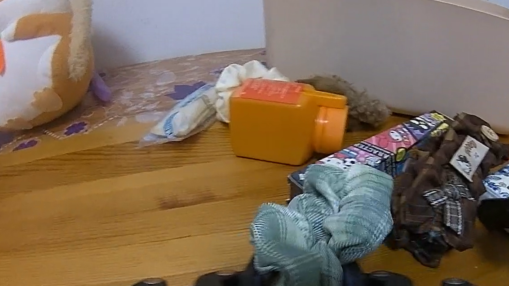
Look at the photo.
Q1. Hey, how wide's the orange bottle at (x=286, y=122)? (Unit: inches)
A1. Around 3 in, I'd say.

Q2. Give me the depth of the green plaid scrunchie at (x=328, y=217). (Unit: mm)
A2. It's about 132 mm away.

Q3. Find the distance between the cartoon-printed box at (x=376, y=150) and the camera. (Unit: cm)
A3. Looks like 22 cm.

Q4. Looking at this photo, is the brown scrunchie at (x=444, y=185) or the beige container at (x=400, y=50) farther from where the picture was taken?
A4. The beige container lies farther out.

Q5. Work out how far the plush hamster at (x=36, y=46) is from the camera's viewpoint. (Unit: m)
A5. Roughly 0.22 m.

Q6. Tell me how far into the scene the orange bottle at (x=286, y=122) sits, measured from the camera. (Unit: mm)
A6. That's 218 mm.

